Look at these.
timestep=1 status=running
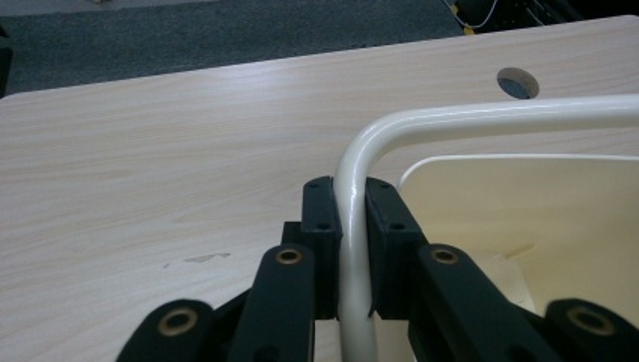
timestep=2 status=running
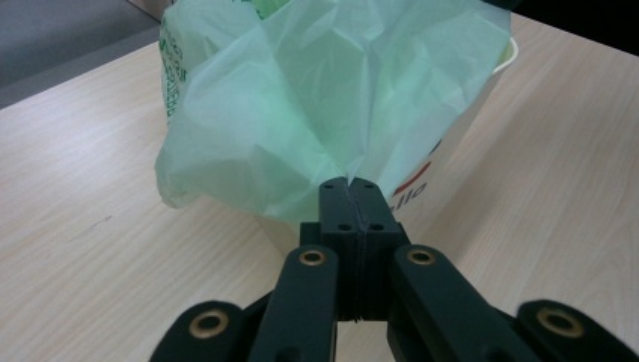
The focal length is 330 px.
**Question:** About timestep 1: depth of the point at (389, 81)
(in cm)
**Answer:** 36.2

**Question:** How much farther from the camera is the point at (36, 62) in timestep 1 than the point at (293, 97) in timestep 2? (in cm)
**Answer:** 99.7

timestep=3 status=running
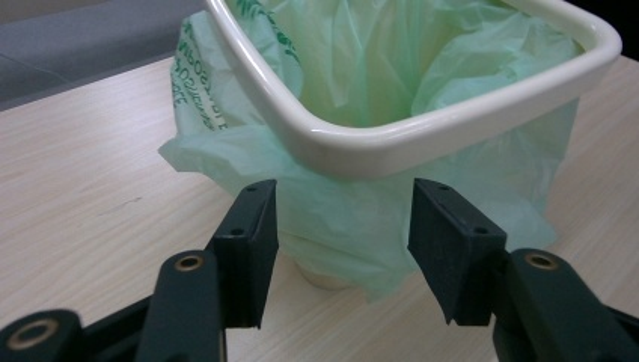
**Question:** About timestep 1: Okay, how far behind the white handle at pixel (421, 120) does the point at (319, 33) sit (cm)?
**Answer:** 123.8

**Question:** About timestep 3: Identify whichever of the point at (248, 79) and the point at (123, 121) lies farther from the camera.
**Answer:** point at (123, 121)

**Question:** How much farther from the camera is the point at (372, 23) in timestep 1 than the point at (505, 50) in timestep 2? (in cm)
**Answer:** 121.1

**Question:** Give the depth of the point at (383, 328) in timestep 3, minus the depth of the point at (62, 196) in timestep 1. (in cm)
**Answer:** -6.0

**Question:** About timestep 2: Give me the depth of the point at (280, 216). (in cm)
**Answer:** 14.6

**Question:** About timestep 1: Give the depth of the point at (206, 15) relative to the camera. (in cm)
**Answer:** 133.4

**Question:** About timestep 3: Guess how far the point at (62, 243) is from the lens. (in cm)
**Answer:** 25.1

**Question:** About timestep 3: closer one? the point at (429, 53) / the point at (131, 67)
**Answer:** point at (429, 53)

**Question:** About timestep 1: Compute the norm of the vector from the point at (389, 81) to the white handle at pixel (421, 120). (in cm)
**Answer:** 28.4

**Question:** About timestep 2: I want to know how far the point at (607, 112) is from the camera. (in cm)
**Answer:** 36.9

